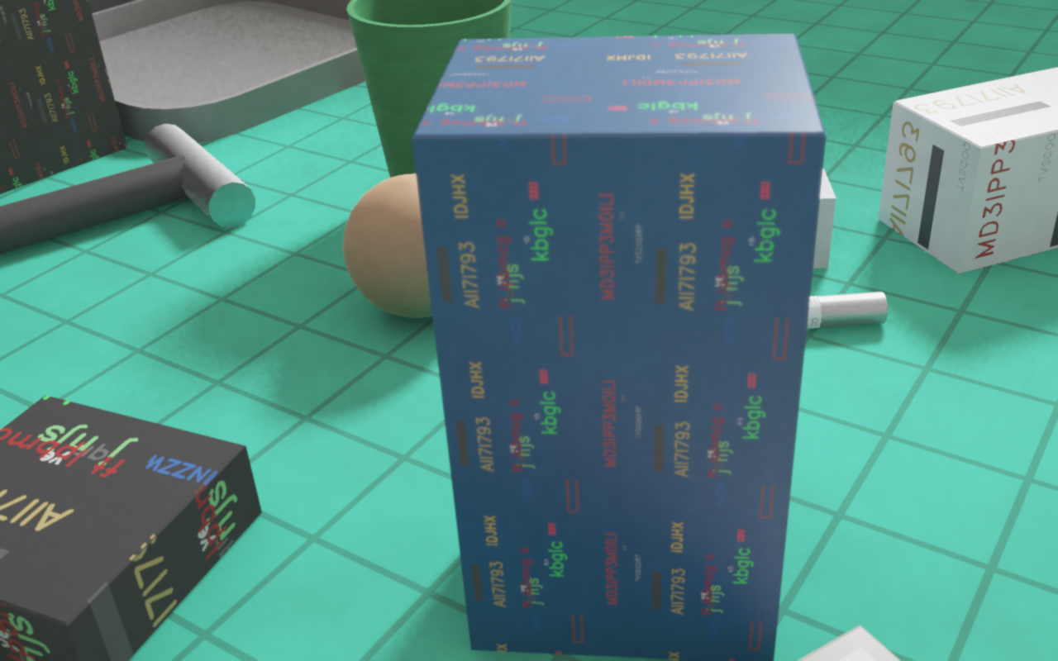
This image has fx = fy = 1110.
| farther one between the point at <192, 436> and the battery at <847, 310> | The battery at <847, 310> |
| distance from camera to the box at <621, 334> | 11.1 inches |
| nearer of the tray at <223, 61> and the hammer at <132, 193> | The hammer |
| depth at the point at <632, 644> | 13.6 inches |
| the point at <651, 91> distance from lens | 10.8 inches |
